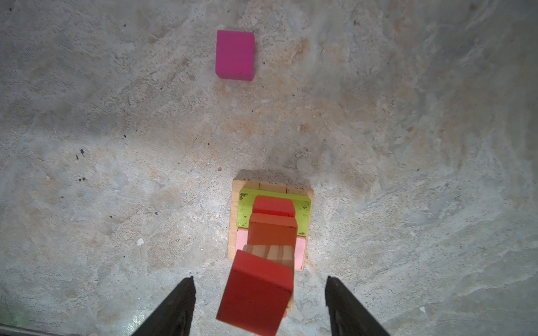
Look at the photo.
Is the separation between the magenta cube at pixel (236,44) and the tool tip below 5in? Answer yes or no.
No
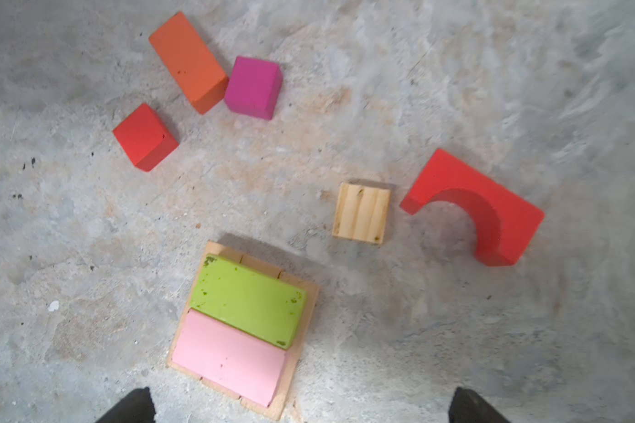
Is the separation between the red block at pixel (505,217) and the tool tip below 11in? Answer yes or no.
Yes
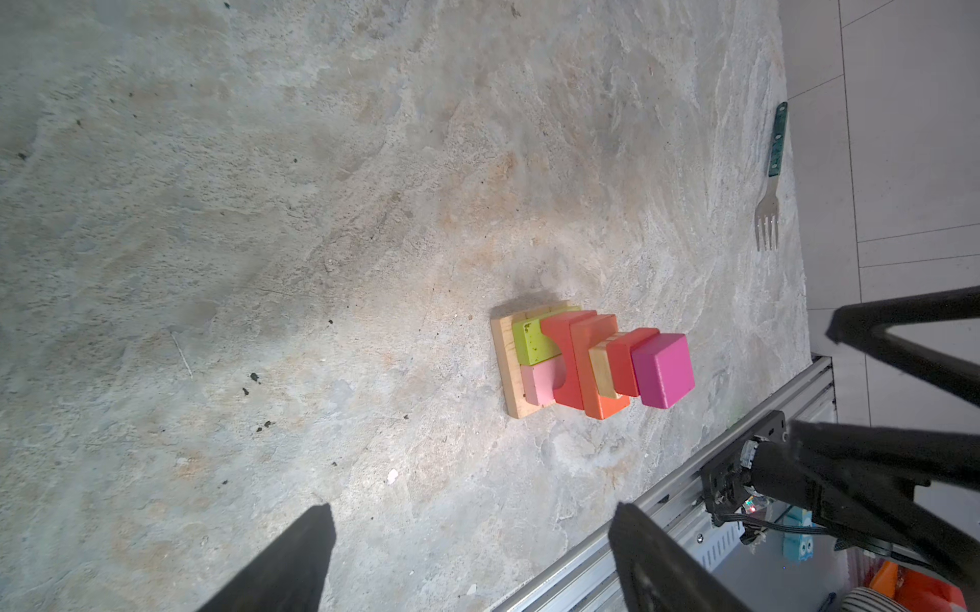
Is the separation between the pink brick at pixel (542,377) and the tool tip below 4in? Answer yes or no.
No
